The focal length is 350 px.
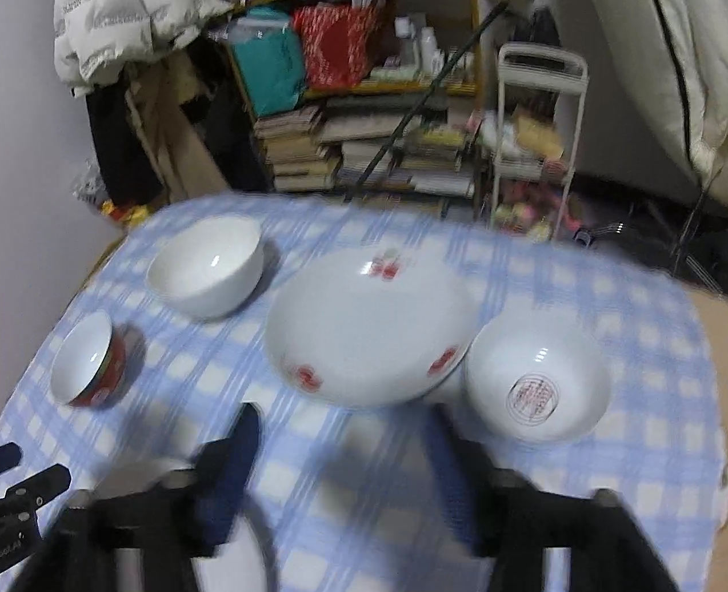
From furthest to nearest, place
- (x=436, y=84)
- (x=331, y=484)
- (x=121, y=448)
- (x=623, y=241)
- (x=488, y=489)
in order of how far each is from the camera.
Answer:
(x=623, y=241) → (x=436, y=84) → (x=121, y=448) → (x=331, y=484) → (x=488, y=489)

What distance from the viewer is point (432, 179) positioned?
39.74 inches

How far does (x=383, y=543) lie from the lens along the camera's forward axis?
203mm

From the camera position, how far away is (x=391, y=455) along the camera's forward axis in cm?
24.4

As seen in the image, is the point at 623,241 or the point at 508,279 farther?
the point at 623,241

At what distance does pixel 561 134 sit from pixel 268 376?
35.32 inches

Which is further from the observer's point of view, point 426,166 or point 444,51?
point 426,166

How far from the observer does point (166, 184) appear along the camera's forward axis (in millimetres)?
1013

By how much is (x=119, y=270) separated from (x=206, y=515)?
1.729ft

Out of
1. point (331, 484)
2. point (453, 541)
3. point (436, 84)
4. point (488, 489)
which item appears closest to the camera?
point (488, 489)

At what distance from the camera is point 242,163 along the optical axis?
1114 mm

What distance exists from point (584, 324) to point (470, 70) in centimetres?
76.6

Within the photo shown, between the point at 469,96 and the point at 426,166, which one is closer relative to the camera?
the point at 469,96

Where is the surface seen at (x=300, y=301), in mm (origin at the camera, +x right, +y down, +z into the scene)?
(-63, 5, 348)

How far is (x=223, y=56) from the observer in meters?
0.92

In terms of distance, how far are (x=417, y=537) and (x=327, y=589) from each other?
76mm

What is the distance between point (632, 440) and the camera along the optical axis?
207 millimetres

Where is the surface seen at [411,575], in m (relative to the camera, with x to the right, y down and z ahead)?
(0.037, 0.190, 0.185)

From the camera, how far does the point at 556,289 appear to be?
329 millimetres

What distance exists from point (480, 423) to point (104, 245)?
4.557 feet

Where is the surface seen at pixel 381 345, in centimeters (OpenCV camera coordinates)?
(1.6, 4.4, 31.0)

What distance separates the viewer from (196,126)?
37.73 inches

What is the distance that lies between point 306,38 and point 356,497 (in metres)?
0.99
